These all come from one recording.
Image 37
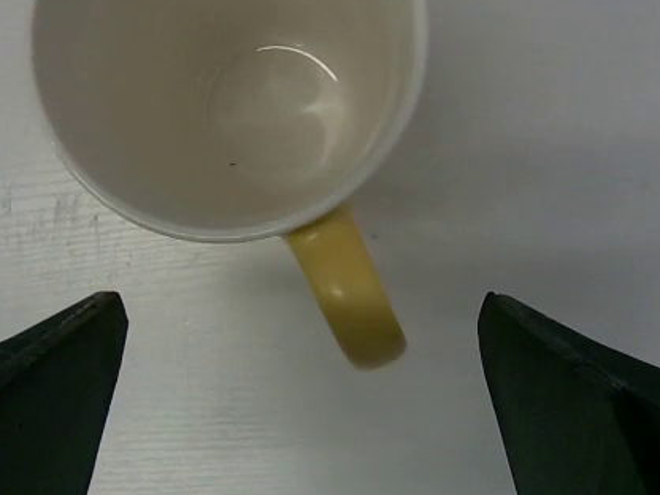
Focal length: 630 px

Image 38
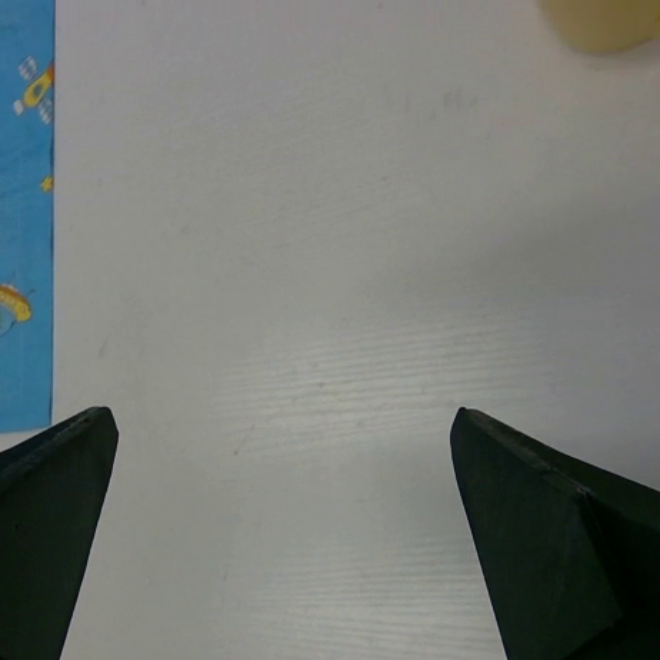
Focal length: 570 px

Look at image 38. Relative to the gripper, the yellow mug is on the right.
